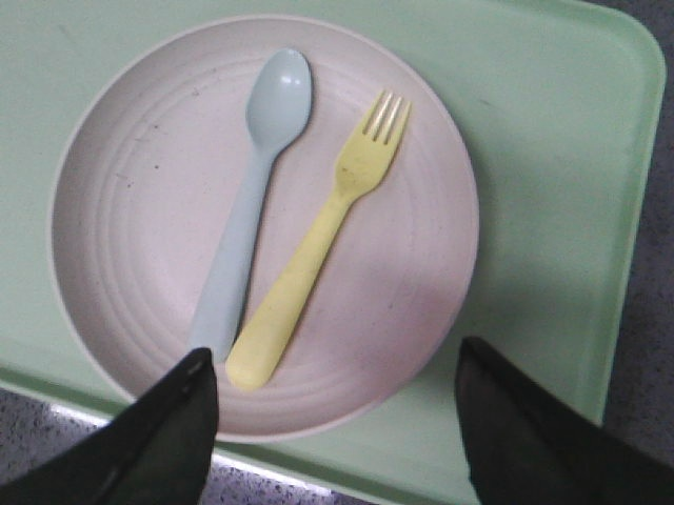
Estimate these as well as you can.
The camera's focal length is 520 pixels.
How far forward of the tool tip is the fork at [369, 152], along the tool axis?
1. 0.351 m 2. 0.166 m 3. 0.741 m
2
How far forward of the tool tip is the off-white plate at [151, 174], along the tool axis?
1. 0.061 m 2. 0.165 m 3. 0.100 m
2
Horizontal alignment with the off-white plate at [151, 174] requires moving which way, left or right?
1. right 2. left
2
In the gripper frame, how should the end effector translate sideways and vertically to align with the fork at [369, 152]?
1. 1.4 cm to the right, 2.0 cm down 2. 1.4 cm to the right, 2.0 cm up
2
